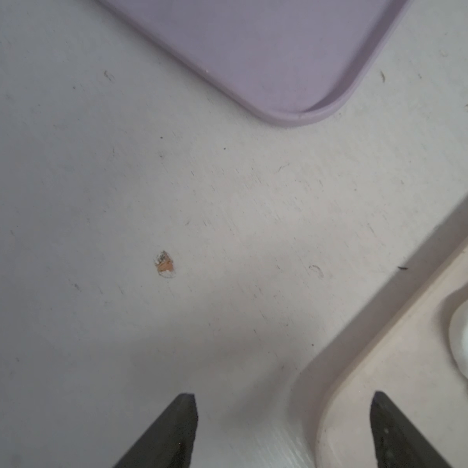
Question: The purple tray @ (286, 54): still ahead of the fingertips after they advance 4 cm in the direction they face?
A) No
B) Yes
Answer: B

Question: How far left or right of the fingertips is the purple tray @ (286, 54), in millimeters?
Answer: Right 16 mm

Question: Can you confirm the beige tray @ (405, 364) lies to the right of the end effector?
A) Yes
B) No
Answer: A

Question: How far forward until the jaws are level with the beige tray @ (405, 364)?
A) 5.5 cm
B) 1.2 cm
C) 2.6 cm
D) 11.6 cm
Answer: C

